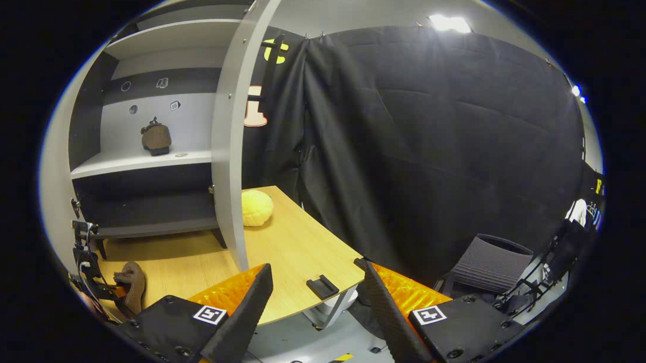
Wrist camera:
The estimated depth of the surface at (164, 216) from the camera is 39.0 cm.
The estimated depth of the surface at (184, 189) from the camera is 56.8 cm.
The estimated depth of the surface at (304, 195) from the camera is 111.9 cm.
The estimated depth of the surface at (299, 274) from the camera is 48.2 cm.
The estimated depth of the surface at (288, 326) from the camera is 83.3 cm.
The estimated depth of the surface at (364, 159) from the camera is 91.2 cm.
